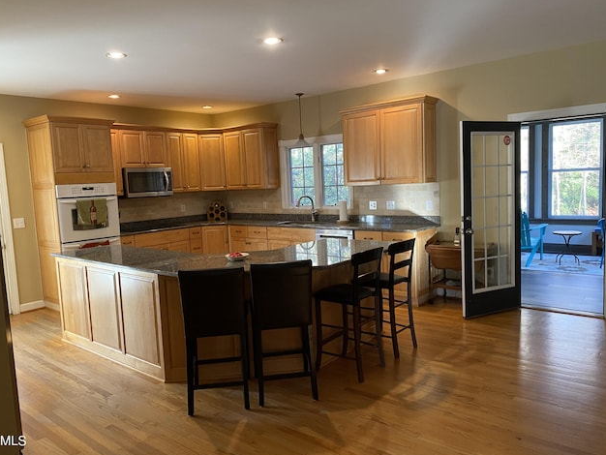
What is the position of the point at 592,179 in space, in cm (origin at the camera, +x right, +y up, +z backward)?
(523, 86, -843)

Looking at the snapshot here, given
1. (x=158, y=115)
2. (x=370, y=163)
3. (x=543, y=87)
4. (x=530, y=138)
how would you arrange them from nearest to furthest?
(x=543, y=87), (x=370, y=163), (x=158, y=115), (x=530, y=138)

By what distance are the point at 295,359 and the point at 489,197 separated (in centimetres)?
274

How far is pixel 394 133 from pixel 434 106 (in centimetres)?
54

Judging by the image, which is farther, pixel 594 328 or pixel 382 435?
pixel 594 328

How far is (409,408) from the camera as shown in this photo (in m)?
2.94

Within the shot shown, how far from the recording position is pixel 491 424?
270 cm

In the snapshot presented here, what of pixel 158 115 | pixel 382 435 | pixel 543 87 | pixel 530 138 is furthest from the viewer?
pixel 530 138

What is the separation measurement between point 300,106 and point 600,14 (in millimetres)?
3864

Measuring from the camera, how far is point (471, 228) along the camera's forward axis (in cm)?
473

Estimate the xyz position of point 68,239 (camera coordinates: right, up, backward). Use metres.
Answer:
(-2.72, -0.14, -5.37)

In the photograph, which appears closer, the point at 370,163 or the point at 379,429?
the point at 379,429

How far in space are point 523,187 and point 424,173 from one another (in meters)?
4.89

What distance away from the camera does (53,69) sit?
174 inches

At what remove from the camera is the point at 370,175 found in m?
5.67

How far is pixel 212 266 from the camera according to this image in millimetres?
3292

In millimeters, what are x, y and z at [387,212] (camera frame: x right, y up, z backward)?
(1083, 191, -5953)

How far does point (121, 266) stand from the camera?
364cm

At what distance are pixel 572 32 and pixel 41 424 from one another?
5.06 metres

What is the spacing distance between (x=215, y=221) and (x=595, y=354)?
5440 mm

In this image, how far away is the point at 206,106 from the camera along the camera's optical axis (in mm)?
7007

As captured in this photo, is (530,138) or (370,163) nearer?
(370,163)

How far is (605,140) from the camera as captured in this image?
4565mm
